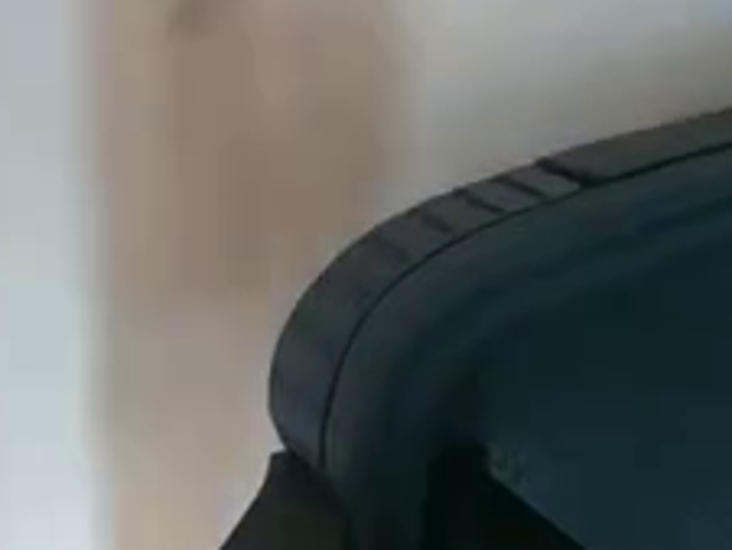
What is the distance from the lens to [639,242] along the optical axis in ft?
0.394

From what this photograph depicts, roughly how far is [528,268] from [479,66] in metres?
0.038

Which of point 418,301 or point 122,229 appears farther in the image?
point 122,229

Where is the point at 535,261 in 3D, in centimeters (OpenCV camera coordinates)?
(1.7, -0.1, 11.0)

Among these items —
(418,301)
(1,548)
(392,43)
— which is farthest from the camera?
(1,548)

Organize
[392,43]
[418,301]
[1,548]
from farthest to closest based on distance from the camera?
[1,548] > [392,43] > [418,301]

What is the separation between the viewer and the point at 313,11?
0.431ft

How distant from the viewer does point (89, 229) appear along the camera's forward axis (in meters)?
0.139

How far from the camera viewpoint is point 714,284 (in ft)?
0.470

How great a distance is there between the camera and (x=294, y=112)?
0.136m

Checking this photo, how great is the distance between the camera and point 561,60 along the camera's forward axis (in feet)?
0.450

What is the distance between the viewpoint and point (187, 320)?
14.6cm

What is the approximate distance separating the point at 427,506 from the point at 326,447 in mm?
12

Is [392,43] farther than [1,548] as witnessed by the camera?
No

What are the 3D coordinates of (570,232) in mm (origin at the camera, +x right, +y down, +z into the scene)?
(21, -4, 115)

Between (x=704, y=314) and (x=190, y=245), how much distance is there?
6.9 cm

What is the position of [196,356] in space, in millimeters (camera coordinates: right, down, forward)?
(-24, 12, 149)

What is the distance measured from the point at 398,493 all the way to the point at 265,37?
63mm

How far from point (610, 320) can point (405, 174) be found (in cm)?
3.2

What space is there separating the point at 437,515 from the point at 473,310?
22 millimetres

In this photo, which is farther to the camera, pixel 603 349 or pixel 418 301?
pixel 603 349

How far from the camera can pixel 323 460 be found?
9.9 cm

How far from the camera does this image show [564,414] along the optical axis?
138 mm
